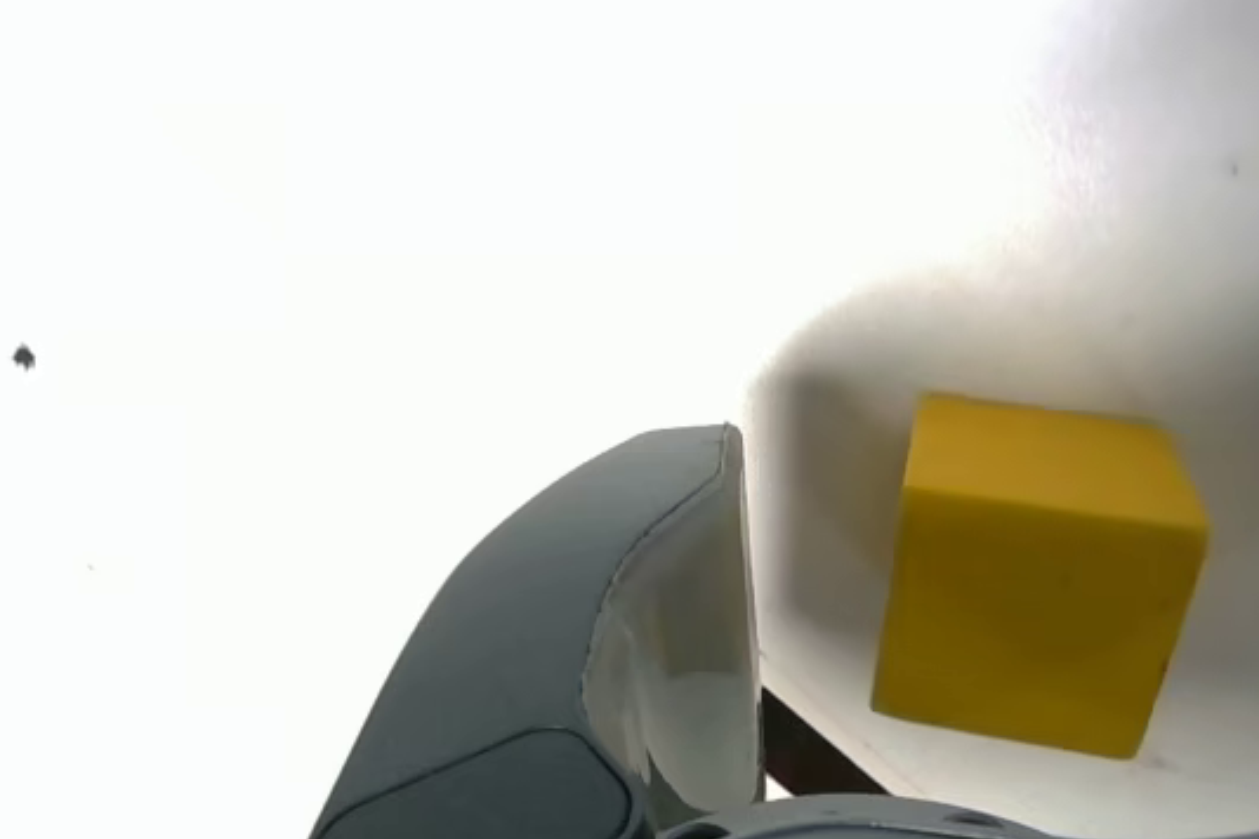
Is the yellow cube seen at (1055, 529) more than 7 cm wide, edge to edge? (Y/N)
N

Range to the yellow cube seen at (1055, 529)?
12.0 cm

